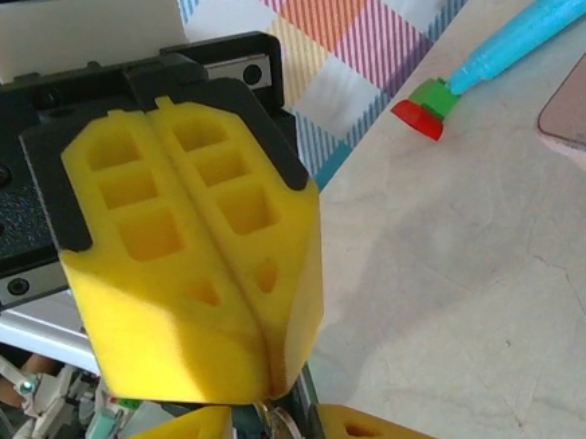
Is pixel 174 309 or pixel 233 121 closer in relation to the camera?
pixel 174 309

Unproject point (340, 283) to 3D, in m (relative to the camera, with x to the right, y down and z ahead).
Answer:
(0.050, 0.068, 0.561)

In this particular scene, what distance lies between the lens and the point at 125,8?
124 millimetres

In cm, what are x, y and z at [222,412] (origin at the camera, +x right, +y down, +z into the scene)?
(-1.1, 3.1, 8.4)

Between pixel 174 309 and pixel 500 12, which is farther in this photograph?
pixel 500 12

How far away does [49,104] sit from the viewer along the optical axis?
0.396ft

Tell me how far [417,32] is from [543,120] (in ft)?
1.48

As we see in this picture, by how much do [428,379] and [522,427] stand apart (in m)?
0.09

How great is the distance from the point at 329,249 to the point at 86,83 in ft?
1.66

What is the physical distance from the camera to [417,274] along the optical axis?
46.6 centimetres

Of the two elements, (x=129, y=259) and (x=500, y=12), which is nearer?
(x=129, y=259)

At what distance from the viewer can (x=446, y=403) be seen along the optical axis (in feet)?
1.22

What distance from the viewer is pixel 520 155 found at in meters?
0.43

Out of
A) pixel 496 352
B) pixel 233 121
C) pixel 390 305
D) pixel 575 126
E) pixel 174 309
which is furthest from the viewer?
pixel 390 305

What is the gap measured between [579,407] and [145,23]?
0.30 metres

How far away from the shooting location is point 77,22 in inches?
4.75

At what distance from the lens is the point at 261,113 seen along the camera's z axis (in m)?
0.12

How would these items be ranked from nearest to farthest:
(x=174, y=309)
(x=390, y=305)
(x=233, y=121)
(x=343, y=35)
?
(x=174, y=309) < (x=233, y=121) < (x=390, y=305) < (x=343, y=35)

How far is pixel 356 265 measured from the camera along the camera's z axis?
1.813 ft

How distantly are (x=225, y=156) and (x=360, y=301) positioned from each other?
0.43 meters

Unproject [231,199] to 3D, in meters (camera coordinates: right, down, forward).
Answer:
(-0.012, -0.004, 0.100)

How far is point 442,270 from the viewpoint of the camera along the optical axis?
1.451ft

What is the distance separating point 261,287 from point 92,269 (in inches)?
1.12
